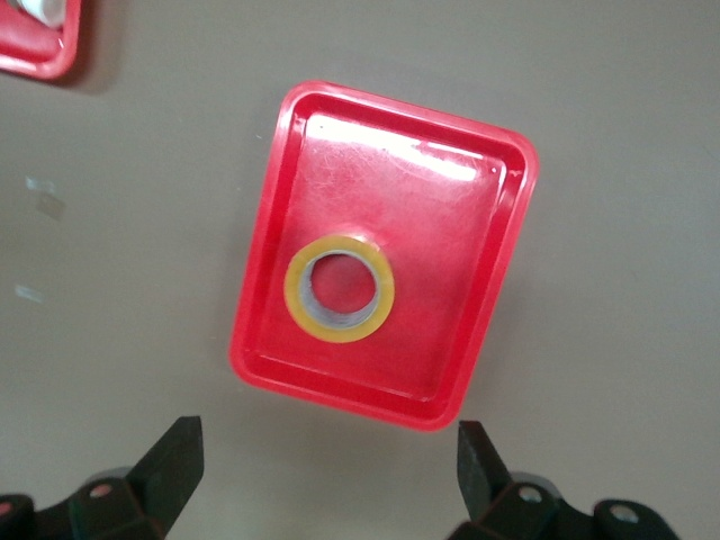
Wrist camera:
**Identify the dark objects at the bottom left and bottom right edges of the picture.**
They are the black fingers of a gripper.

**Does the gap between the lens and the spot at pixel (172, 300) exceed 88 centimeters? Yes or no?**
no

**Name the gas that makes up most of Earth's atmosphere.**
Nitrogen

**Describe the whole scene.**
A red tray holding a roll of yellowish tape sits on a plain grey surface. Part of another red container with something white in it shows at the top left, and two black gripper fingers reach in from the bottom. A few small pale pieces lie on the surface at the left.

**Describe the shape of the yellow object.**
It is a round ring with a circular hole in the middle.

